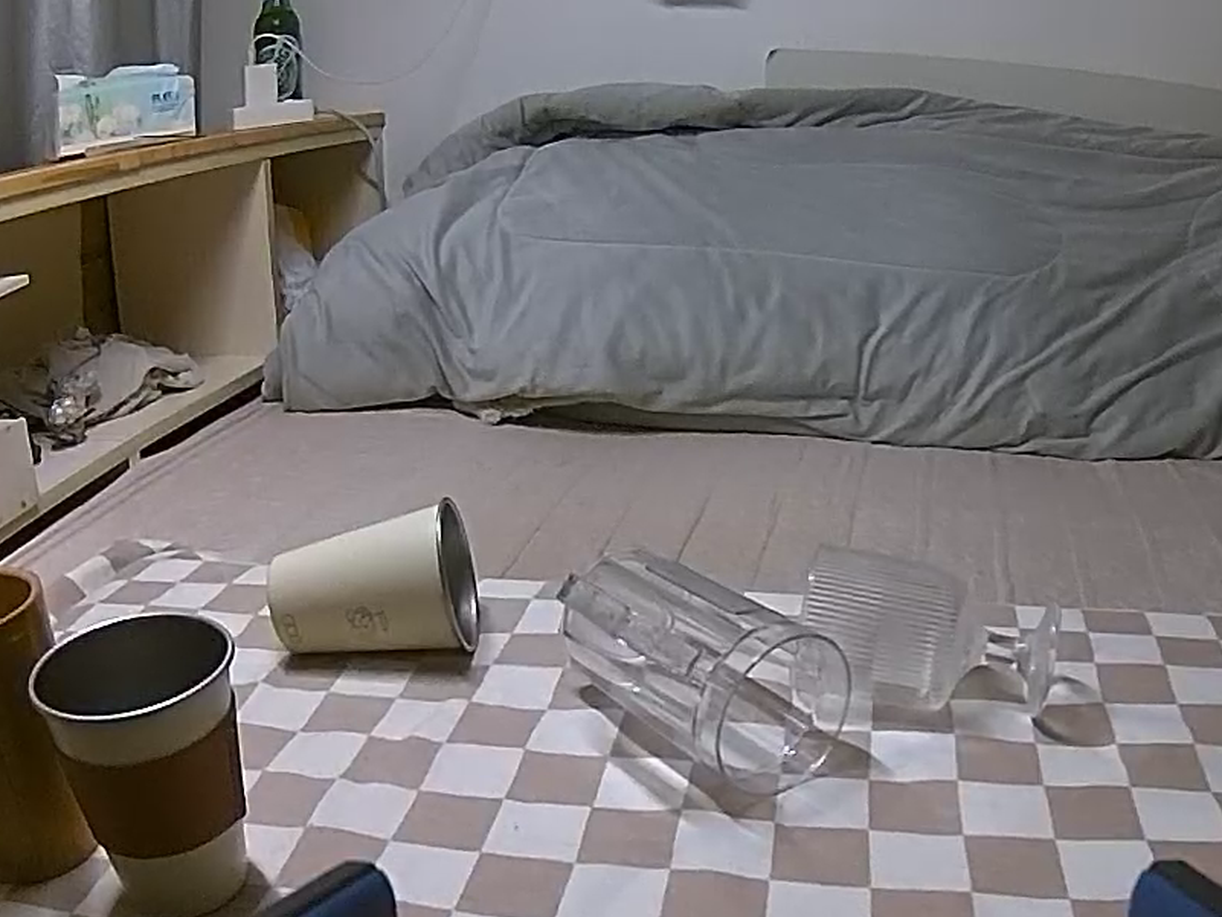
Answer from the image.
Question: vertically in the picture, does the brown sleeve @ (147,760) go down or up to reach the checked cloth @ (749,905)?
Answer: down

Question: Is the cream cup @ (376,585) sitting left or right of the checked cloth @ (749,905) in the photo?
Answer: left

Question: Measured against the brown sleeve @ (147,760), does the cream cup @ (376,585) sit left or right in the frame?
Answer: right

